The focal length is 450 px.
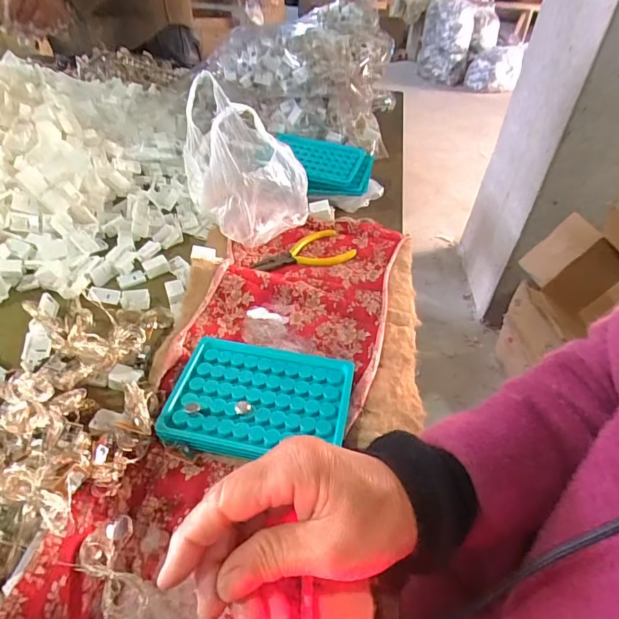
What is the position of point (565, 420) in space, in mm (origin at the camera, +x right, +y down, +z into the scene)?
(168, 73, 294)

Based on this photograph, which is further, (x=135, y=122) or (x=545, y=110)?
(x=545, y=110)

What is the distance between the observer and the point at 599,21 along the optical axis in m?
0.950

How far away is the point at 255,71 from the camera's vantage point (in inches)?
26.67

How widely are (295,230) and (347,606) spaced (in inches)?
15.23

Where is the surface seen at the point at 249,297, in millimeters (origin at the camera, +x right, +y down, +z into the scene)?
(-59, -12, 444)

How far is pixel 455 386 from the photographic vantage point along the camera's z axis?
4.153 feet

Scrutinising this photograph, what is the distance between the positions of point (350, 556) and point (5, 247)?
0.450 m

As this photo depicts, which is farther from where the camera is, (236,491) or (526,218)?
(526,218)

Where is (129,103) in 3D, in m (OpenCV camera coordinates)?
(-0.291, -0.333, 0.723)

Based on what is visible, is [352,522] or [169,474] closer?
[352,522]

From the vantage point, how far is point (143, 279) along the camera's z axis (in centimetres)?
47.7

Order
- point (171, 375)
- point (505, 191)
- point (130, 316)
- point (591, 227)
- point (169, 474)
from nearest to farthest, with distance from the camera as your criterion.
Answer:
point (169, 474), point (171, 375), point (130, 316), point (591, 227), point (505, 191)

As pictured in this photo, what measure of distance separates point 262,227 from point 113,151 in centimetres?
26.6

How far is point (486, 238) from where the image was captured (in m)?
1.473

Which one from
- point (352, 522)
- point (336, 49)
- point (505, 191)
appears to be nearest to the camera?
point (352, 522)

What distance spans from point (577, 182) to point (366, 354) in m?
1.009

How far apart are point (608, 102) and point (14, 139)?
3.748 feet

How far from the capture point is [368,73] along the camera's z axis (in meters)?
0.643

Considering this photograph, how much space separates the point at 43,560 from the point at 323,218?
43.9cm

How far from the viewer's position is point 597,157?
1083mm

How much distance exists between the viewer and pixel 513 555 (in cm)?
29.0

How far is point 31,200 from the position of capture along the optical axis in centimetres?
47.8
